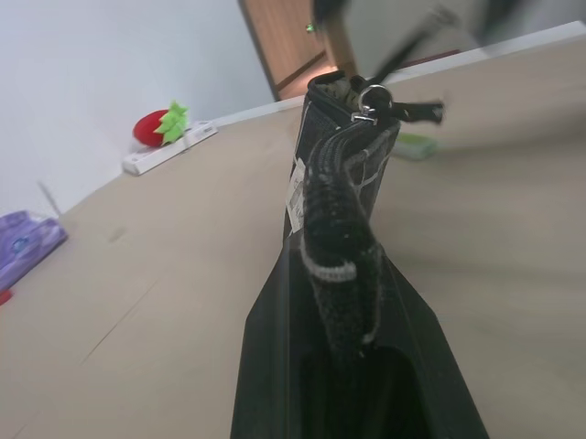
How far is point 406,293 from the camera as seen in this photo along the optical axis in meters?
0.071

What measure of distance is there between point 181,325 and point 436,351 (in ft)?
0.711

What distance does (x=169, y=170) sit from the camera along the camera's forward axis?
0.614 meters

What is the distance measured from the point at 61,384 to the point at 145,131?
0.518 m

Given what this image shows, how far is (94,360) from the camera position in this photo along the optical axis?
9.77 inches

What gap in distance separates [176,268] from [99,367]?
0.100 metres

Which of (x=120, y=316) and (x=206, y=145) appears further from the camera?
(x=206, y=145)

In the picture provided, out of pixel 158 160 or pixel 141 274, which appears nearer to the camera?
pixel 141 274

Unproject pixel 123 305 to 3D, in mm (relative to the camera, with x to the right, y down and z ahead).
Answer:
(-140, 70, 298)

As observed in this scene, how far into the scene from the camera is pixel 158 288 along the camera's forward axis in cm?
30.0

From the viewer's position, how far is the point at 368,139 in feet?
0.319

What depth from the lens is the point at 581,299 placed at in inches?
6.05

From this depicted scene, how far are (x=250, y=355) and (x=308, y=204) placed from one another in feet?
0.096

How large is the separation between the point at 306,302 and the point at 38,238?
0.506 m

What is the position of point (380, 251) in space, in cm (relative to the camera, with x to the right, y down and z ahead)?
(1.6, 0.5, 6.5)

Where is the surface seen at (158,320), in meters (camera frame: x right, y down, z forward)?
(-0.097, 0.072, 0.262)

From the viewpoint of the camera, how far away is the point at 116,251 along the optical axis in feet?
1.302

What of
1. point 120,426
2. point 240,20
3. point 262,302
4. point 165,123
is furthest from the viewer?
point 240,20

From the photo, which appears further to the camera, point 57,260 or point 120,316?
point 57,260

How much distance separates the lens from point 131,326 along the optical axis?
0.267 m

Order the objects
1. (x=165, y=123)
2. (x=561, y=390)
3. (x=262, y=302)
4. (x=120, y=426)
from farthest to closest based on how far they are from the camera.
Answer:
(x=165, y=123), (x=120, y=426), (x=561, y=390), (x=262, y=302)

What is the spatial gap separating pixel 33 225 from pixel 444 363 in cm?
53.9

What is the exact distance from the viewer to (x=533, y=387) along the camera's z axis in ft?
0.433
